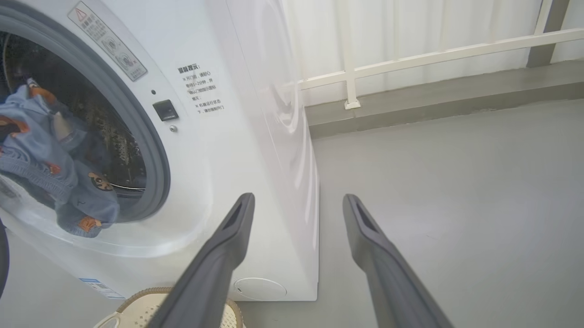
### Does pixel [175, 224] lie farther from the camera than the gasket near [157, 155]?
yes

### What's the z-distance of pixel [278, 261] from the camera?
36.4 cm

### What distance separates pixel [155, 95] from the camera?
23.5 cm

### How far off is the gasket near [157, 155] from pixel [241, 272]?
24.7 cm

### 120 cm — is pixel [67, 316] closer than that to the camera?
yes

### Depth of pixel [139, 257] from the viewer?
40.2 cm

